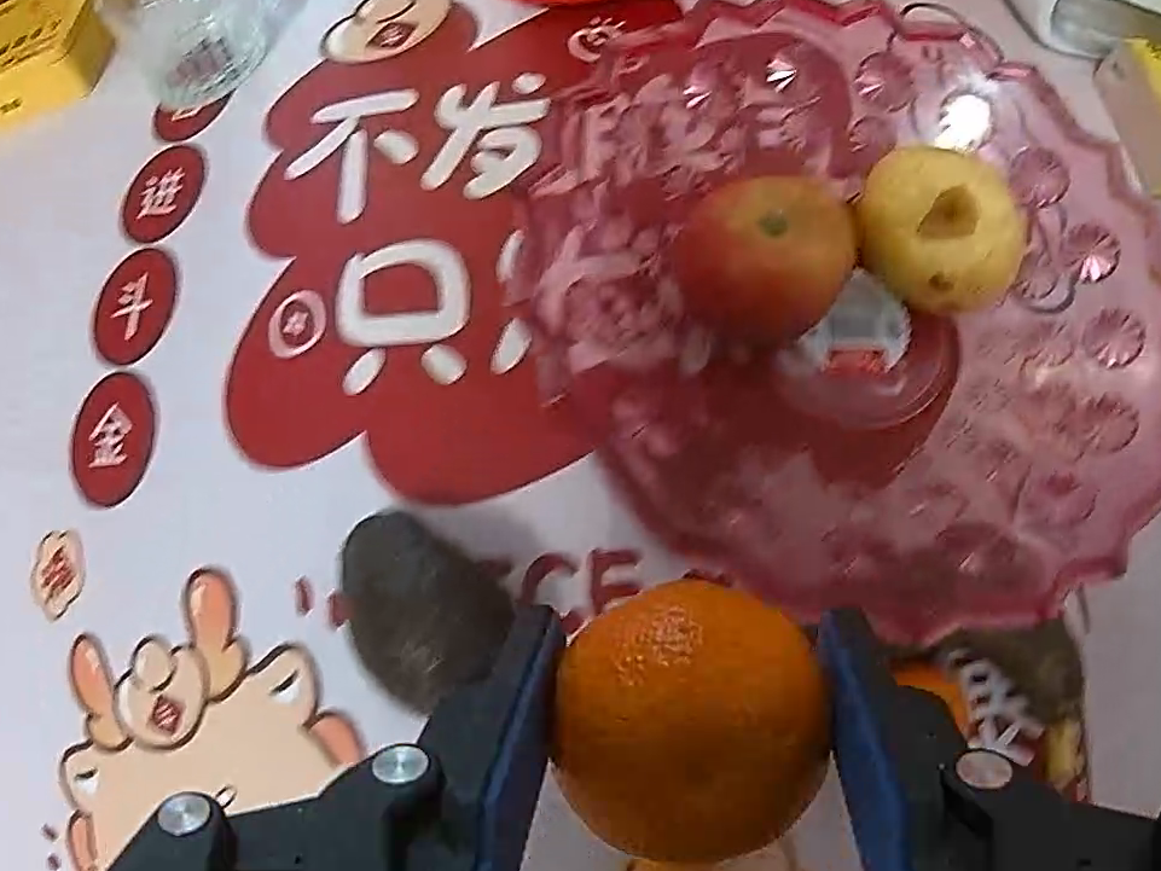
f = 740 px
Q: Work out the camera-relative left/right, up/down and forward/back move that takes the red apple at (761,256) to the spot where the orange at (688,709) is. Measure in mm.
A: 28 millimeters left; 101 millimeters down; 162 millimeters back
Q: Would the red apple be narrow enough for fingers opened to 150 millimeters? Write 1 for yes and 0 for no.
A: 1
